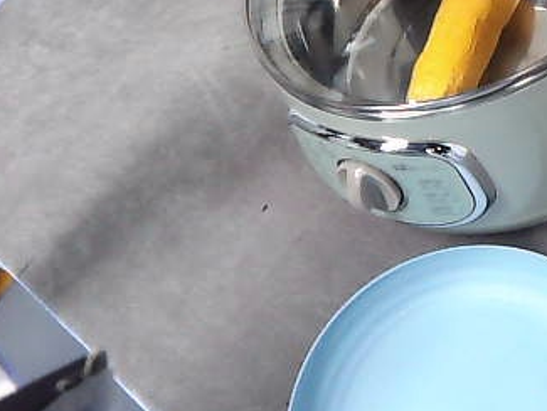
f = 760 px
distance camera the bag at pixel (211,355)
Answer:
Bag not found.
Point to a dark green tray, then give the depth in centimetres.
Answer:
Can't see any dark green tray.
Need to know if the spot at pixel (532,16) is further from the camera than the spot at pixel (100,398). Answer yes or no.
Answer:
Yes.
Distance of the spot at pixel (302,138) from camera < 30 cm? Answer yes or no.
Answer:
No.
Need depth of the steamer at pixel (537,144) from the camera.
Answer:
~35.7 cm.
